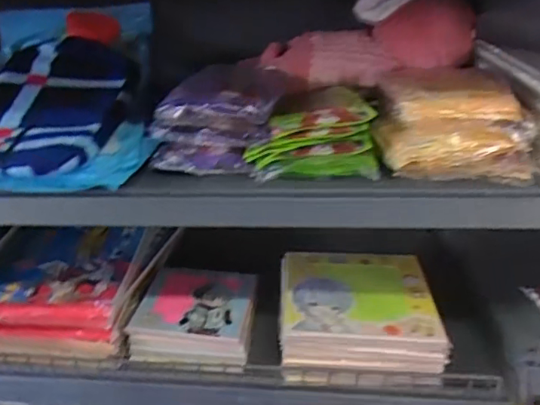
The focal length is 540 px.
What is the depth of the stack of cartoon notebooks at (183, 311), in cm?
70.9
